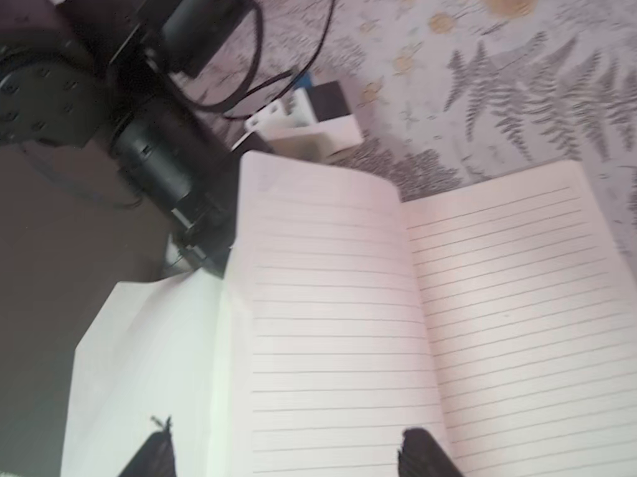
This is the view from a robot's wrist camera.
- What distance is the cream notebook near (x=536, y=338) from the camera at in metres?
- approximately 0.292 m
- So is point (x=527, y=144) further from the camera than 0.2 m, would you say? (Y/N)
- Y
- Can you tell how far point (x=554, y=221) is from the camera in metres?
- approximately 0.305 m
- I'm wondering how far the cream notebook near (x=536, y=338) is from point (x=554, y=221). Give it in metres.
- approximately 0.076 m
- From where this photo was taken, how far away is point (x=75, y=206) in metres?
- approximately 0.312 m
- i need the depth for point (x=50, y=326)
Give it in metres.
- approximately 0.296 m
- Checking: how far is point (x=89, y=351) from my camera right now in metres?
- approximately 0.293 m
